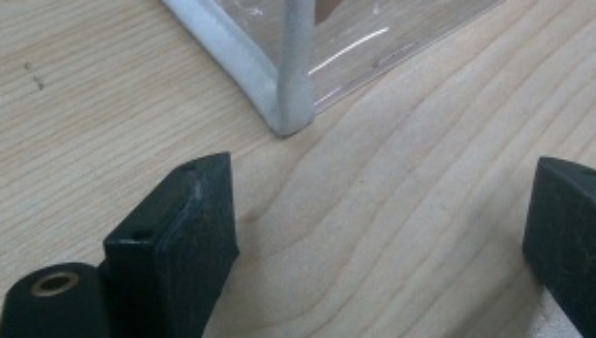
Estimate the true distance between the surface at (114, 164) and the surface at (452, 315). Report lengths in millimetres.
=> 88 millimetres.
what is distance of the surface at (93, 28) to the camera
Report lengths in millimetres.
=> 141 millimetres.
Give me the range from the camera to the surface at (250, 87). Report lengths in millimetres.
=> 122 millimetres.
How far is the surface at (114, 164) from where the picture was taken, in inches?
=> 4.6 inches.
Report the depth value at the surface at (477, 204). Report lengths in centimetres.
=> 10.5 centimetres.
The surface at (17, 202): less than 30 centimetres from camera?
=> Yep.
